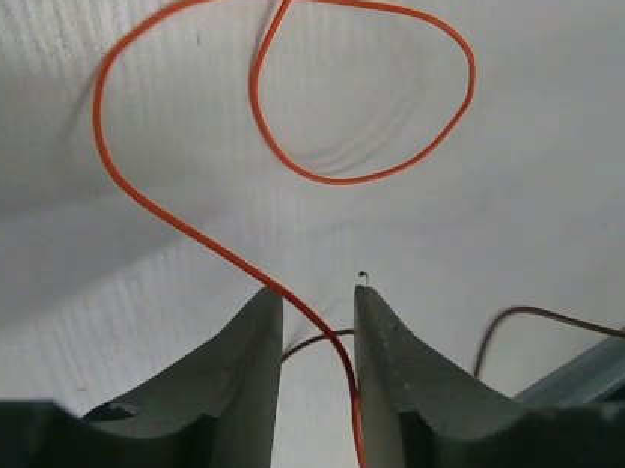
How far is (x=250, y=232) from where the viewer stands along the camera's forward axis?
18.0 centimetres

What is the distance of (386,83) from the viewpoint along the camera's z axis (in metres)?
0.190

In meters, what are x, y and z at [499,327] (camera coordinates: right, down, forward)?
(0.085, 0.044, 0.275)

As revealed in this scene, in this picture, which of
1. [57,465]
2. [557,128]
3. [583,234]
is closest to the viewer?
[57,465]

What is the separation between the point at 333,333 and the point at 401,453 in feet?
0.492

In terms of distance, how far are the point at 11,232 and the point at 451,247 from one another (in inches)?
6.23

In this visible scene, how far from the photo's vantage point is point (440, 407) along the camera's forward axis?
7.5cm

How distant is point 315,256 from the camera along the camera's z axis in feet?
0.646

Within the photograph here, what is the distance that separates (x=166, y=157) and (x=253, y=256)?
4.3 centimetres

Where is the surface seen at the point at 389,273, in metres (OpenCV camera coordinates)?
(0.027, 0.015, 0.220)

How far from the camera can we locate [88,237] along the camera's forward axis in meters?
0.152

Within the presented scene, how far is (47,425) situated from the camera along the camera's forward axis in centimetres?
3.4

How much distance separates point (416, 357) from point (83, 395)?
0.111 m

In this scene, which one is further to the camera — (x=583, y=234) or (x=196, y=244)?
(x=583, y=234)

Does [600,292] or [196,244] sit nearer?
[196,244]

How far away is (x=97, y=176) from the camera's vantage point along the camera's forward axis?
149mm

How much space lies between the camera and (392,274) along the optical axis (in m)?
0.221

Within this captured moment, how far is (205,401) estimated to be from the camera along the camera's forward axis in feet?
0.258

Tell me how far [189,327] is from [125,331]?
0.019m

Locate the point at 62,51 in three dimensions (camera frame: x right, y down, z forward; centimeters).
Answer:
(-5.9, -4.2, 13.5)

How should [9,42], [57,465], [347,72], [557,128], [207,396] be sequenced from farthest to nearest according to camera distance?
[557,128], [347,72], [9,42], [207,396], [57,465]

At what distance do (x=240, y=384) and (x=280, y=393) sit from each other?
129 millimetres

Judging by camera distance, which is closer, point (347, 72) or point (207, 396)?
point (207, 396)
